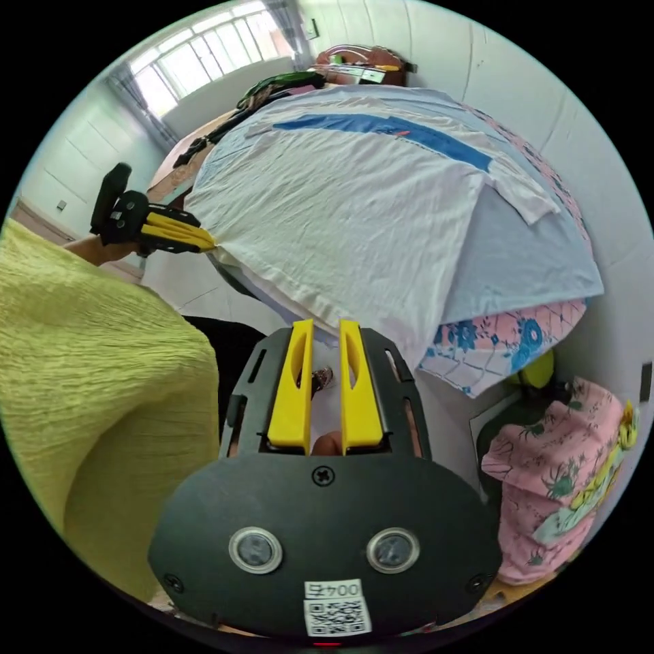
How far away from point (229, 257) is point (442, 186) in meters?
0.378

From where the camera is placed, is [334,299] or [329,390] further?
[329,390]

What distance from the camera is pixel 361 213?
0.249 metres

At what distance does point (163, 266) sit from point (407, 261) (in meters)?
2.356

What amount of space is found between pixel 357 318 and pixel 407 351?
0.070 m

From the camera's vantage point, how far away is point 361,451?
0.060m

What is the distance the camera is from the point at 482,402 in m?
0.907

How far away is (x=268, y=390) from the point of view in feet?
0.244

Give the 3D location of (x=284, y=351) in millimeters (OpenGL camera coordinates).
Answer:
(-21, -9, -92)

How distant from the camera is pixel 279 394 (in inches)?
2.89

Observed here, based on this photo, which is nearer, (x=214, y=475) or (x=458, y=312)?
(x=214, y=475)

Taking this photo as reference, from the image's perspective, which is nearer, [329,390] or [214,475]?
[214,475]

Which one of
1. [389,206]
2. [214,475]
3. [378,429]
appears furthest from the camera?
[389,206]

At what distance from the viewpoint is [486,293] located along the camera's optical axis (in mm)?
200

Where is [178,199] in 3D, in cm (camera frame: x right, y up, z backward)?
(-145.5, 131.6, -125.7)

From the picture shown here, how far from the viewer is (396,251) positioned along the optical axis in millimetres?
230

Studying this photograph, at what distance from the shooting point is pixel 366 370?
83mm

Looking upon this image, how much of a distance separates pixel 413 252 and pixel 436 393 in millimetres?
1027

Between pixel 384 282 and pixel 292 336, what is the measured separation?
0.545 feet

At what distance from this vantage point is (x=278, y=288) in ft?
0.787

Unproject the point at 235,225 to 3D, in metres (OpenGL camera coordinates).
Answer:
(-0.161, 0.191, -0.285)

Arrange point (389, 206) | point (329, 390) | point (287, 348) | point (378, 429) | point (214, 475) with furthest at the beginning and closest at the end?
point (329, 390)
point (389, 206)
point (287, 348)
point (378, 429)
point (214, 475)

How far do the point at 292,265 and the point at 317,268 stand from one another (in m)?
0.035
